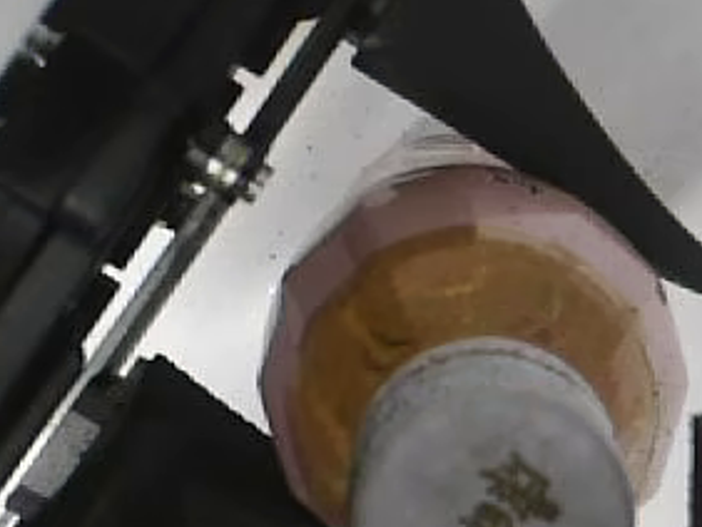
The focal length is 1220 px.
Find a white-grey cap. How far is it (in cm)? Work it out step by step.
Position in the image: (491, 498)
Edge pixels: (352, 498), (633, 498)
Apparent size = 633 − 352 = 281 px
Real size ≈ 2.9 cm
Depth = focal length × real size ÷ apparent size = 1220 × 2.9 ÷ 281 = 12.6 cm
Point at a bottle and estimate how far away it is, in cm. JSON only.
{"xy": [476, 361], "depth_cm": 13.2}
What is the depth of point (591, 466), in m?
0.125
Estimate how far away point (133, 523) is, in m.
0.099
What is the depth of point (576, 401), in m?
0.129
